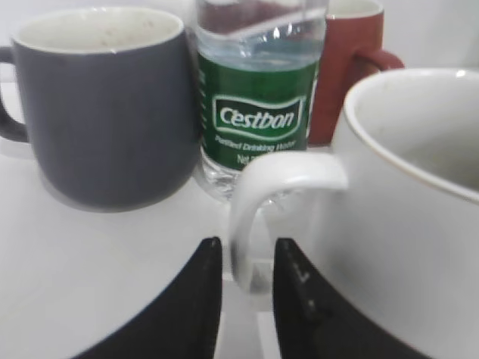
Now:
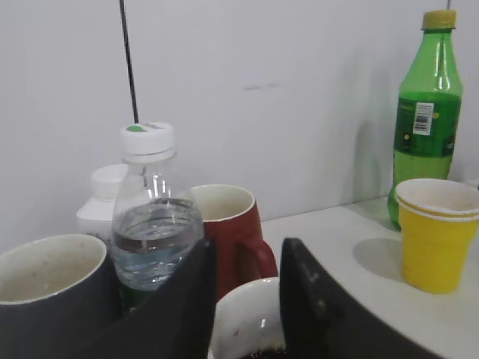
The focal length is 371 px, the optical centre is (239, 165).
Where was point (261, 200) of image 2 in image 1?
hidden
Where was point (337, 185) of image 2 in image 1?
[469, 38]
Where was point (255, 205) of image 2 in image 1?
[382, 14]
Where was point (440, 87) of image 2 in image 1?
out of view
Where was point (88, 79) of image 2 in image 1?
out of view
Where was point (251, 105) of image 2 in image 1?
out of view
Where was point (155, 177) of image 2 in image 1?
out of view
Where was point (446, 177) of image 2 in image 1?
out of view
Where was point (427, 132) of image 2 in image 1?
out of view
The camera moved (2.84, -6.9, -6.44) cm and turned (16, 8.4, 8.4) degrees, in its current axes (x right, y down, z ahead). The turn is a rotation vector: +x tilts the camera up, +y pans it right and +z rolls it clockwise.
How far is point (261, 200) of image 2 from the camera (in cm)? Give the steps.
Same point in image 1: hidden, so can't triangulate
Depth by eye: about 45.5 cm
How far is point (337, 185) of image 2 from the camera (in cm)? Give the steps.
Same point in image 1: (469, 38)
Lens distortion: small
Corrected for the turn = (469, 38) rotated by (-16, -8.4, -8.4) degrees = (378, 127)
Disparity in y = 127 - 185 = -58 px
Pixels from centre = 127 - 165 = -38 px
Depth = (focal length * move down - pixels from centre * move ahead) / disparity = (371 * (-6.9) - (-38) * (-6.44)) / (-58) = (-2559.9 - 244.72) / (-58) = -2804.62 / (-58) = 48.4 cm
